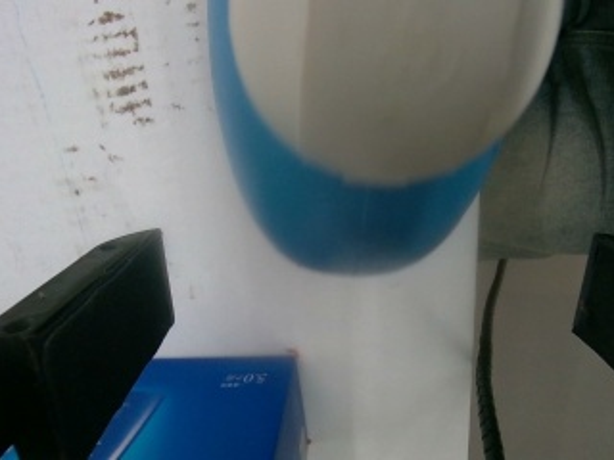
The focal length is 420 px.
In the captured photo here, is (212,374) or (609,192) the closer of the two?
(212,374)

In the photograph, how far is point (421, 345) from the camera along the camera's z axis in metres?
0.328

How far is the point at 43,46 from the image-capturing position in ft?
0.934

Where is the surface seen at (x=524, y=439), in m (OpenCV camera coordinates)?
(0.646, 0.624, 1.191)

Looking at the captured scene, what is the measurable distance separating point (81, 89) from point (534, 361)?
1.213 metres

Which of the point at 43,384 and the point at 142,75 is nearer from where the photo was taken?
the point at 43,384

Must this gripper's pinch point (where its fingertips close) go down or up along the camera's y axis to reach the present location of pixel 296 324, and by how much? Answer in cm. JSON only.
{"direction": "down", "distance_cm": 6.8}

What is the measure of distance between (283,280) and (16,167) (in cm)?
21.2

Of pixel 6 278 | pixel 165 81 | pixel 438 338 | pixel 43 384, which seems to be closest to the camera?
pixel 43 384

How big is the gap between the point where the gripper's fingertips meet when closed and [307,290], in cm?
21.4

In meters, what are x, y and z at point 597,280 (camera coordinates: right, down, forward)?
(0.060, 0.011, 0.083)

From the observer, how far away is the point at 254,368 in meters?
0.329

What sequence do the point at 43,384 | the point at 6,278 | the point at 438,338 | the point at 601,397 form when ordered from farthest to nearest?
the point at 601,397 > the point at 6,278 > the point at 438,338 > the point at 43,384

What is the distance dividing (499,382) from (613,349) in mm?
1231

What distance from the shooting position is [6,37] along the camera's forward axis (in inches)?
11.24

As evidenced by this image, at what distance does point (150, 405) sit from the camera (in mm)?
302

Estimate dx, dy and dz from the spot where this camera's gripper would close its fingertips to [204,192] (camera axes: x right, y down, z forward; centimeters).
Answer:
(-9.0, -3.5, 19.3)

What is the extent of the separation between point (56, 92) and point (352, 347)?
0.285 metres

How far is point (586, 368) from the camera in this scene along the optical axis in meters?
1.092

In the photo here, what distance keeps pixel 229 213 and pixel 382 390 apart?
193 millimetres

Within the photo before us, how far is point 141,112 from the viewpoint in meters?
0.292

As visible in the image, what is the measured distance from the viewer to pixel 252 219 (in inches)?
12.15

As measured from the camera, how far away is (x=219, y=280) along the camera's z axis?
1.077 feet

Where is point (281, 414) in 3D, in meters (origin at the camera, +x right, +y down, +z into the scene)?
(-0.017, 0.125, 0.282)

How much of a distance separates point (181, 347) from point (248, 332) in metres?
0.060

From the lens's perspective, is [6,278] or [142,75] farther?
[6,278]

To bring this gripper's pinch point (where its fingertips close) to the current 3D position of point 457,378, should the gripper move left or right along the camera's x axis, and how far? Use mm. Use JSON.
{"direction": "right", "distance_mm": 108}
